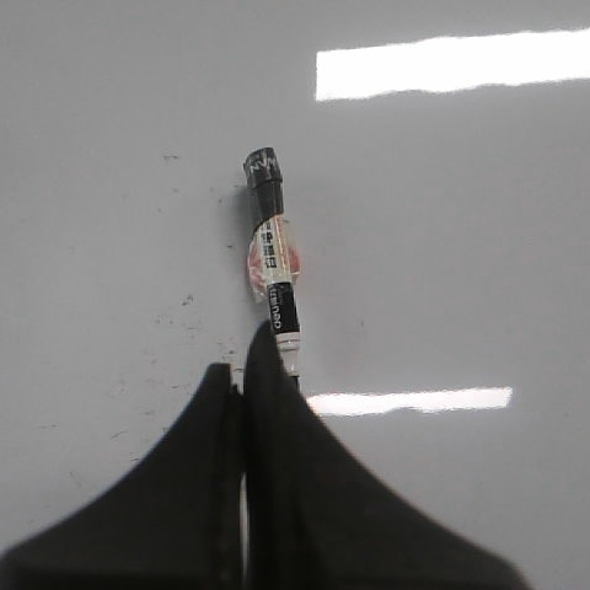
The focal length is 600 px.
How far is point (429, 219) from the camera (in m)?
0.358
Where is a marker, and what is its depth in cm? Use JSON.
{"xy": [273, 261], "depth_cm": 32.9}
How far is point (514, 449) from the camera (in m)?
0.325
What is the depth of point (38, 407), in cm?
34.0
